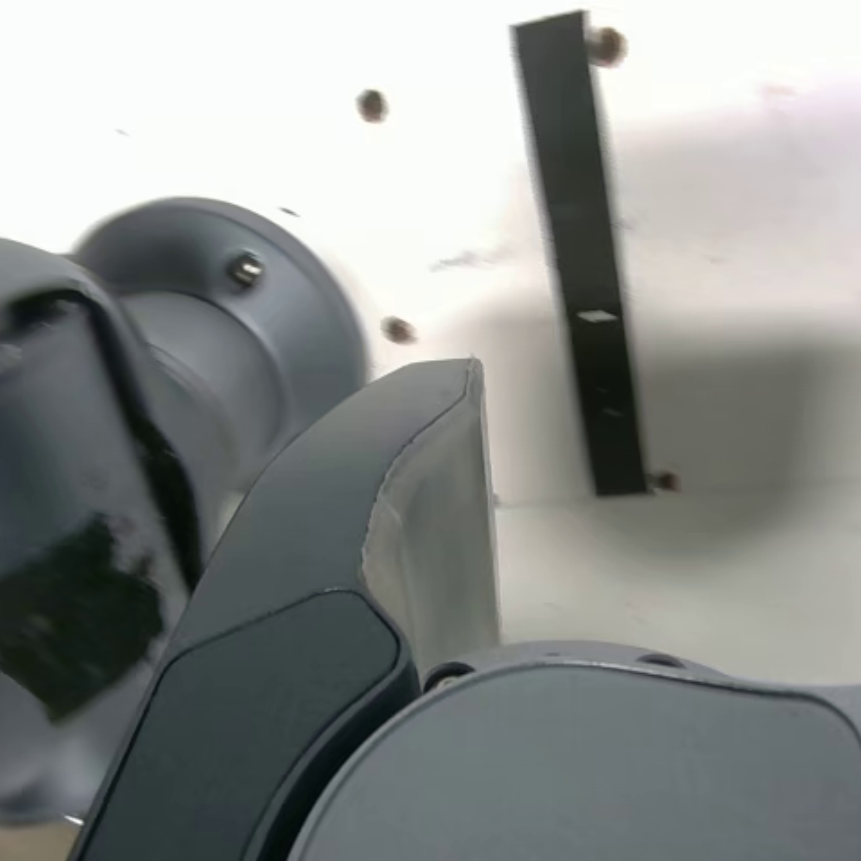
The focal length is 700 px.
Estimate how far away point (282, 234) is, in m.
0.211
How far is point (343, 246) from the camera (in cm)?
21.3
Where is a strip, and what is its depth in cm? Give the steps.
Pixel: (582, 252)
Endpoints: (553, 260), (615, 252)
Span in pixels = √((615 - 553)² + (260 - 252)²) = 63 px
Physical span ≈ 1.8 cm
Depth = focal length × physical span / span in pixels = 700 × 1.8 / 63 = 20.0 cm
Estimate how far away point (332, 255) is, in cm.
21.5
